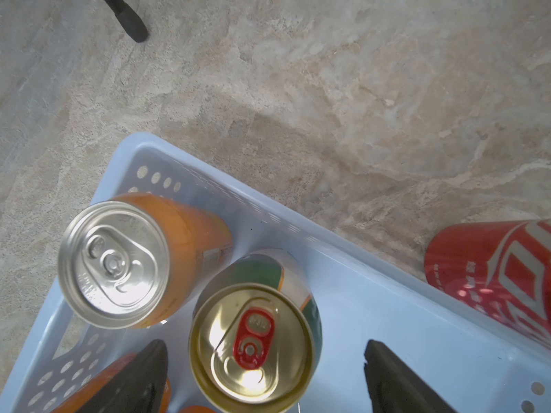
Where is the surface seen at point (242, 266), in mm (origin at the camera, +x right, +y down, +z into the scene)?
(-17, 29, 115)

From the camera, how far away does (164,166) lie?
17.0cm

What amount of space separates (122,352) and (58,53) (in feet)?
0.99

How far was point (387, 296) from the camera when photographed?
0.669ft

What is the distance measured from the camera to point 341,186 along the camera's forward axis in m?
0.22

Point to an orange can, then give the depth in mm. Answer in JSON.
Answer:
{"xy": [116, 263], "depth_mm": 103}

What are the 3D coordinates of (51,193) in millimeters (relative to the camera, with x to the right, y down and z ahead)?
(-237, -13, 234)

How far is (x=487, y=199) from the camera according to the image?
8.27 inches

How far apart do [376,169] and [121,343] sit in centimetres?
28.7

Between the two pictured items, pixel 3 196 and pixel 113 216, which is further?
pixel 3 196

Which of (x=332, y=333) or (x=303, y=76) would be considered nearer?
(x=332, y=333)

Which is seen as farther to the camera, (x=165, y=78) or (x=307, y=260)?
(x=165, y=78)

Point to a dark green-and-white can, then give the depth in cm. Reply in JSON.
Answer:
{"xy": [252, 343], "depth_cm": 9.7}

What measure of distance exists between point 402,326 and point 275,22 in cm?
28.9

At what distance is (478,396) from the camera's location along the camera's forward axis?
194 millimetres

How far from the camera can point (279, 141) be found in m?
0.23

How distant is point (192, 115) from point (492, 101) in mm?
274

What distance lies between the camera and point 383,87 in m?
0.22

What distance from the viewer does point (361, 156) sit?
0.22 metres

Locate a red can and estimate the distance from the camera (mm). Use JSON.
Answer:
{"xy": [524, 286], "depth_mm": 118}
